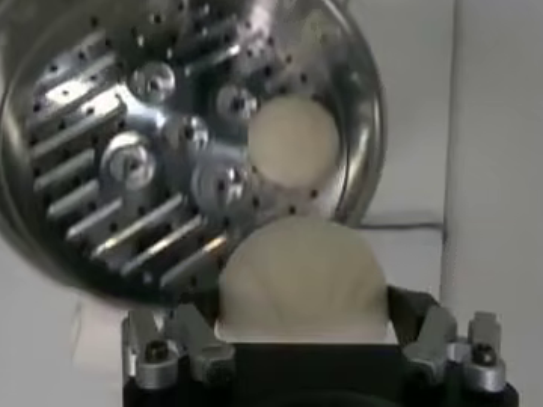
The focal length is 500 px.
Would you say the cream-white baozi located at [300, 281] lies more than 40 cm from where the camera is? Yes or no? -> No
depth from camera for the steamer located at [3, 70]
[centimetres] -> 36.8 cm
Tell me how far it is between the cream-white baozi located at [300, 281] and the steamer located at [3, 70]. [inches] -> 11.2 in
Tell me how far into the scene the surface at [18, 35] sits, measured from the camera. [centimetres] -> 37.0 cm
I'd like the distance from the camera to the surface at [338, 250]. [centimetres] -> 23.3 cm
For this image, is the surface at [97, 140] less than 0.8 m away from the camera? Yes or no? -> Yes
